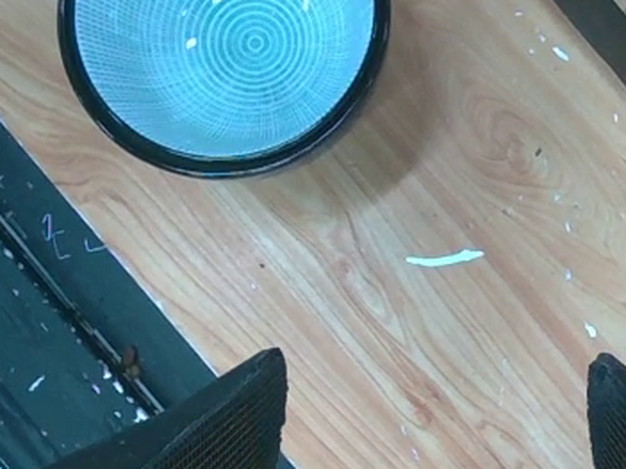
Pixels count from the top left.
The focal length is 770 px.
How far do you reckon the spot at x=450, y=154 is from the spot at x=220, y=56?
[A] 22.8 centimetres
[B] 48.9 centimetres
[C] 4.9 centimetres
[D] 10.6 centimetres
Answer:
D
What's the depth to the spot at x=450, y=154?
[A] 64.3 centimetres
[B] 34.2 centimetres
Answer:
B
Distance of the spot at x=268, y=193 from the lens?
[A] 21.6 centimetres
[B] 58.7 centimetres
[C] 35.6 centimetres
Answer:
C
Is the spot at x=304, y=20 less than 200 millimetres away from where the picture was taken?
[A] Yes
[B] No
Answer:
B
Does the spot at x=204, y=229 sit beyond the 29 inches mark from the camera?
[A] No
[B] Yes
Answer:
A
